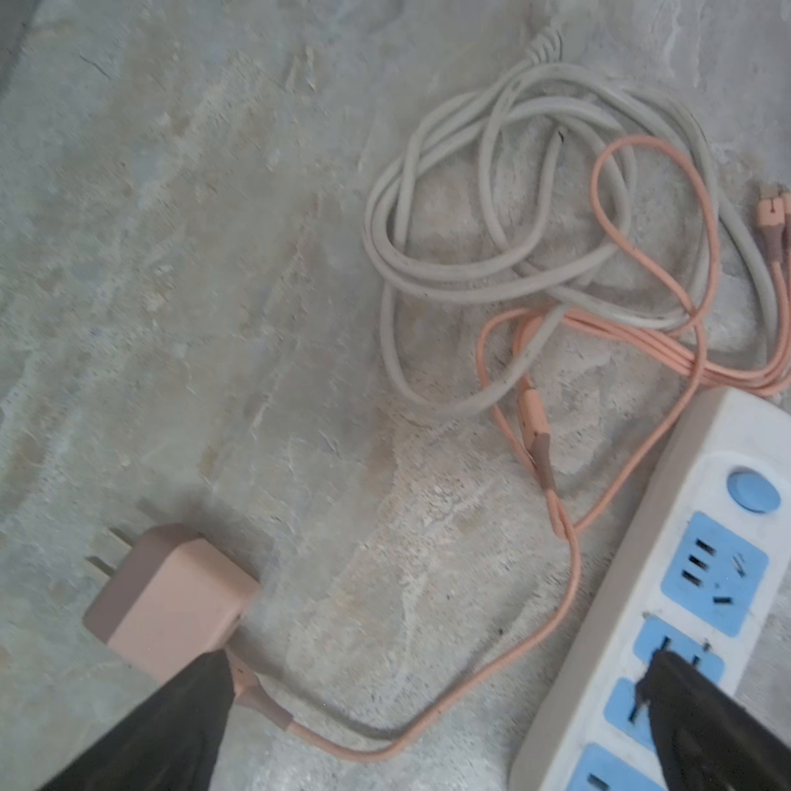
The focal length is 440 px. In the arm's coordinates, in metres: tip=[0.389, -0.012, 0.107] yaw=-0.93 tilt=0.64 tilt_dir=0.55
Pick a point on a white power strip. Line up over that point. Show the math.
White power strip: pixel (703, 556)
Going straight down, the gripper lands at: (419, 588)
Gap right in the image: about 0.108 m
Gap up in the image: about 0.014 m
Image right, in the arm's axes = (cos(yaw), sin(yaw)) = (cos(-0.93), sin(-0.93)) = (0.598, -0.802)
Image up, in the arm's axes = (-sin(yaw), cos(yaw)) = (0.802, 0.598)
Move = gap right * image right + gap up * image up = 0.108 * (0.598, -0.802) + 0.014 * (0.802, 0.598) = (0.076, -0.078) m
Goal = tip + move = (0.389, -0.012) + (0.076, -0.078) = (0.465, -0.090) m
Distance to move = sqrt(0.076^2 + (-0.078)^2) = 0.109 m
Lined up to begin with (within 0.02 m)? 0.109 >= 0.02, so no
